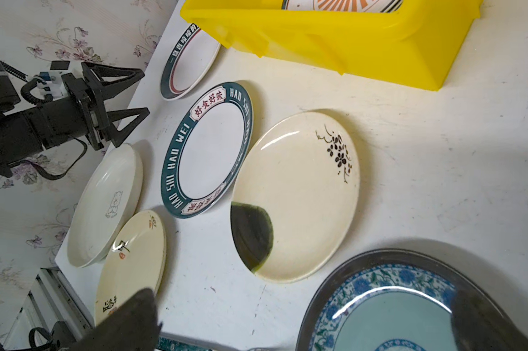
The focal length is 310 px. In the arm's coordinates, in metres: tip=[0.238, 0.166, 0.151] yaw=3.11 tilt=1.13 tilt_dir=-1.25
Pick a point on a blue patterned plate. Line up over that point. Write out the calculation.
Blue patterned plate: at (383, 336)
Spot straight below the gripper: (433, 316)
Error right in the image ≈ -0.037 m
Error up in the image ≈ -0.010 m
Image right, in the arm's axes = (cos(yaw), sin(yaw)) = (cos(3.11), sin(3.11)) = (-1.000, 0.032)
Image up, in the arm's axes = (-sin(yaw), cos(yaw)) = (-0.032, -1.000)
Move = error right × image right + error up × image up = -0.037 × (-1.000, 0.032) + (-0.010) × (-0.032, -1.000) = (0.037, 0.009) m
Target = tip + move = (0.238, 0.166) + (0.037, 0.009) = (0.275, 0.175) m
Length of the move = √(0.037² + 0.009²) = 0.038 m
Lined up to begin with (within 0.02 m)? 0.038 ≥ 0.02, so no
